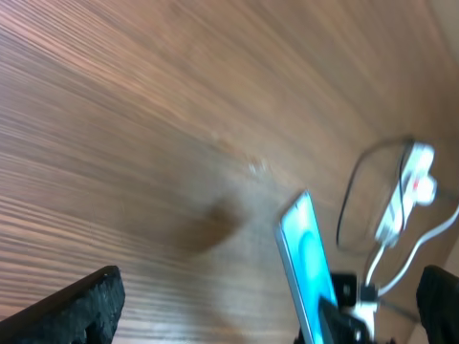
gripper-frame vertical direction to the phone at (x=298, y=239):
down
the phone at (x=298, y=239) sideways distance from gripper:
right by 2.2cm
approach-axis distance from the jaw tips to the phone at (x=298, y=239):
13.8cm
